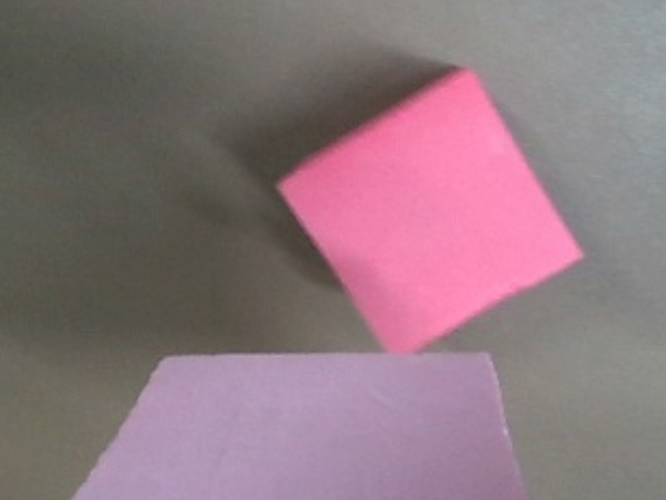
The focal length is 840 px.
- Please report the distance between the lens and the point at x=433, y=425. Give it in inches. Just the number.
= 4.9
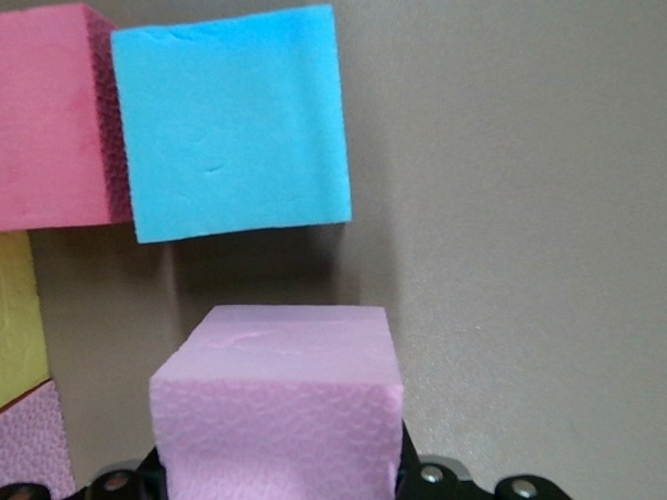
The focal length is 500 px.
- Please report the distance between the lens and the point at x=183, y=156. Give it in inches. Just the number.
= 5.2
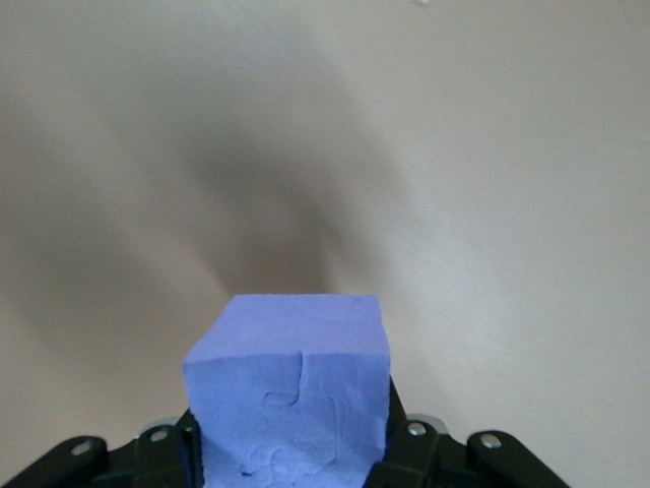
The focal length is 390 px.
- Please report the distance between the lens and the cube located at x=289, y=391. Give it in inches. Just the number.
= 4.3
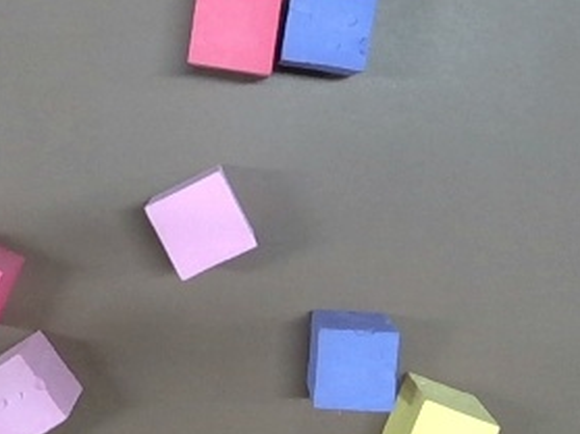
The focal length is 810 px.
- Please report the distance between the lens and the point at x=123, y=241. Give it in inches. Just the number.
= 24.6
